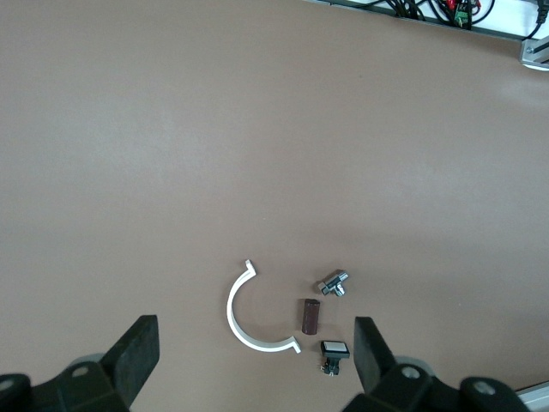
the spot at pixel (289, 163) depth value (centimetres)	62.0
spatial distance the spot at pixel (89, 184) to the spot at pixel (298, 156) (centimetres)	38.6
measured depth of the spot at pixel (294, 393) (centimetres)	65.5
the spot at pixel (298, 156) camera depth (centimetres)	62.0
the spot at pixel (98, 99) camera range (centimetres)	59.0
line length the spot at pixel (98, 99) to the spot at pixel (202, 377) (centimetres)	55.2
